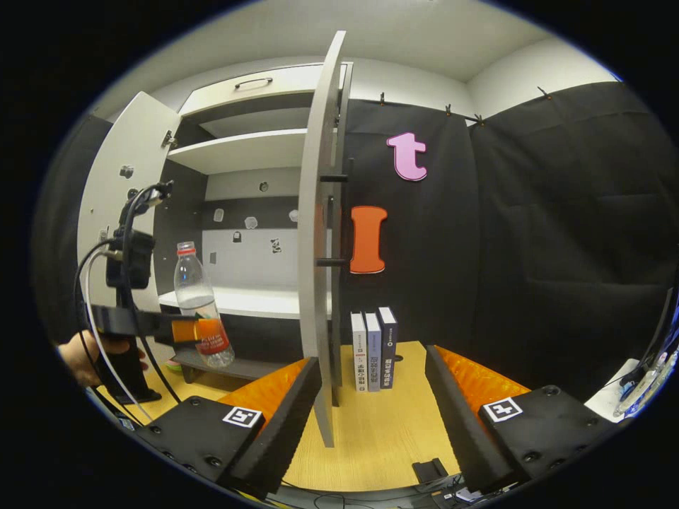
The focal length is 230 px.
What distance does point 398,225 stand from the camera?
3.048 ft

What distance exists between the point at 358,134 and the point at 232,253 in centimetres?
80.4

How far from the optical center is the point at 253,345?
663 millimetres

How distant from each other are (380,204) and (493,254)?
23.28 inches

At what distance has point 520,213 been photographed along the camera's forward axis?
2.387 feet

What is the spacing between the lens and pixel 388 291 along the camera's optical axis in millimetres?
938

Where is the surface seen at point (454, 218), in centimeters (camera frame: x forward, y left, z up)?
(93.8, -52.9, 19.7)

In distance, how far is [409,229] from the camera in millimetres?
932

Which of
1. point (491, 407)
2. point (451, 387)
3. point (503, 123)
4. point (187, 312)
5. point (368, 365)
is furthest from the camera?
point (503, 123)

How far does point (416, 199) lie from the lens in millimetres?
931

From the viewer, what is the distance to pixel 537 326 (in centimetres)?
60.8

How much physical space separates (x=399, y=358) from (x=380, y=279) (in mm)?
386

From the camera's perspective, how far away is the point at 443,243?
0.940 meters

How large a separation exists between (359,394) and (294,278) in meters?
0.508

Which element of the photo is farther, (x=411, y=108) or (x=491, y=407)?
(x=411, y=108)

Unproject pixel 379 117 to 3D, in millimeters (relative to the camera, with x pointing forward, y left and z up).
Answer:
(931, -177, 787)

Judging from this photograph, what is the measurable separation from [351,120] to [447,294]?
1063 millimetres

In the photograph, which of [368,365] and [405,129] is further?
[405,129]

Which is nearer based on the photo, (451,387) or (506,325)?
(451,387)

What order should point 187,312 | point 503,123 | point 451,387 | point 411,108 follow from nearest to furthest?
1. point 451,387
2. point 187,312
3. point 503,123
4. point 411,108

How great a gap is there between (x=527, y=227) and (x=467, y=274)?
0.393 m

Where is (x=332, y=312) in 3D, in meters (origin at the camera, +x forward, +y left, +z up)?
(0.447, 0.017, -0.133)

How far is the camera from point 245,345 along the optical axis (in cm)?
65.6
